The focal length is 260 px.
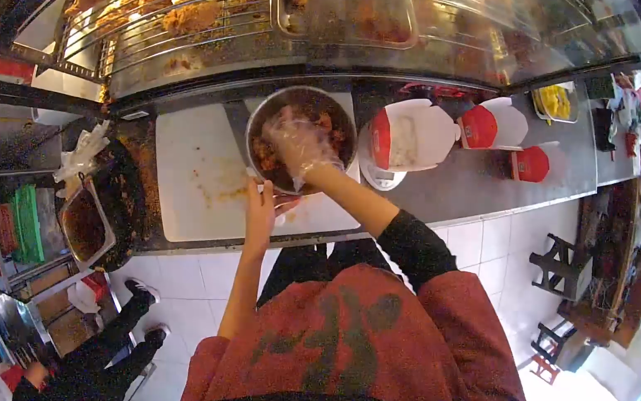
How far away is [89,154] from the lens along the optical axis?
402mm

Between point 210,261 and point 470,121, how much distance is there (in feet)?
4.800

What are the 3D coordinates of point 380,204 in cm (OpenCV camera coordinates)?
(8.2, 0.5, 34.3)

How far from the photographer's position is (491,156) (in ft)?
1.802

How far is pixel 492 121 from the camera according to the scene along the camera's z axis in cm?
41.8

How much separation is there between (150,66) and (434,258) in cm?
56.1

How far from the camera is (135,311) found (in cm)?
123.4

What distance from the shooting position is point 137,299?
1.252m

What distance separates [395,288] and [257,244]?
0.214 meters

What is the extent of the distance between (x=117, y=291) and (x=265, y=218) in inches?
62.56

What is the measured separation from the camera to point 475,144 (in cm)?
47.9

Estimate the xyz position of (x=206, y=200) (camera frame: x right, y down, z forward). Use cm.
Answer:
(-24.2, -0.1, 50.2)

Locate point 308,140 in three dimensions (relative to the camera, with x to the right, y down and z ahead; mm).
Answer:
(-20, -97, 405)

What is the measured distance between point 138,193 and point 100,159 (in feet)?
0.451

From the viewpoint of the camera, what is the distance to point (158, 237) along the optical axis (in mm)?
498

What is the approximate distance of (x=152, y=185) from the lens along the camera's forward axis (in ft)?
1.582

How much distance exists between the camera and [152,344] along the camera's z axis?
4.131 feet
